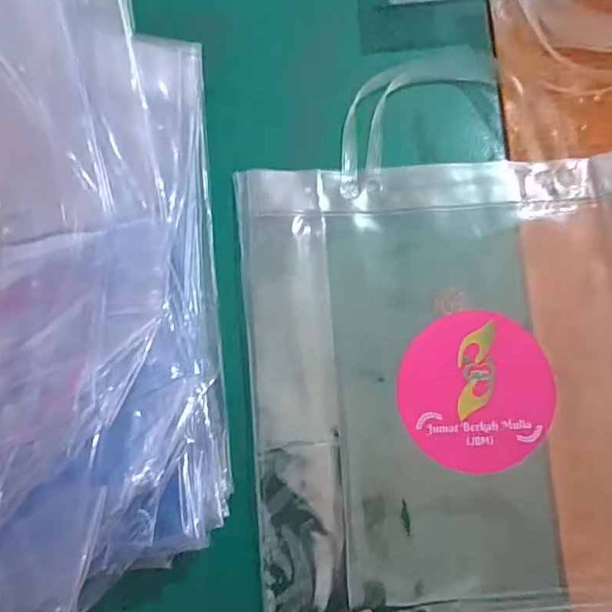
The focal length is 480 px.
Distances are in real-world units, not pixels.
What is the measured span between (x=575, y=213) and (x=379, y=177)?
0.128 m

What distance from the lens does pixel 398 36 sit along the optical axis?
354 mm

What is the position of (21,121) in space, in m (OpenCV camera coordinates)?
(-0.133, -0.084, 0.264)

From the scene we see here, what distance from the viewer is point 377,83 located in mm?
332

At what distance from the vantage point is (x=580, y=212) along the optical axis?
307mm

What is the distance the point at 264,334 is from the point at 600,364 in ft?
0.677

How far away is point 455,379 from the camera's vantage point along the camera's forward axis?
0.285 metres

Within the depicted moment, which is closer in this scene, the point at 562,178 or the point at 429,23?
the point at 562,178

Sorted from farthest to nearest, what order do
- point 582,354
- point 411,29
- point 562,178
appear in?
1. point 411,29
2. point 562,178
3. point 582,354

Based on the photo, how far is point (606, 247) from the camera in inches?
11.79

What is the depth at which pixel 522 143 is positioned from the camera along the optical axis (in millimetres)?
328

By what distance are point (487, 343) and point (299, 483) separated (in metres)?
0.142

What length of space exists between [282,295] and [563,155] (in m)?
0.210

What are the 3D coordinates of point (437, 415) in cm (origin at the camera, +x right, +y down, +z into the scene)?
(8.1, 6.7, 28.0)

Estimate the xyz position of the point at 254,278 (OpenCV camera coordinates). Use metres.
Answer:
(-0.028, -0.014, 0.299)

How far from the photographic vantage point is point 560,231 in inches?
12.01

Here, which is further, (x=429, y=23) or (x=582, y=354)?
(x=429, y=23)

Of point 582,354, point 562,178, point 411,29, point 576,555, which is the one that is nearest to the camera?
point 576,555

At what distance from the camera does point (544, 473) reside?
0.873ft

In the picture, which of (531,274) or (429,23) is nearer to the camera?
(531,274)

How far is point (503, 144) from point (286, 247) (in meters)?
0.164

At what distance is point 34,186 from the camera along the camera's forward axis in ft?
0.850

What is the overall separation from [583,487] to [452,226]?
0.589ft
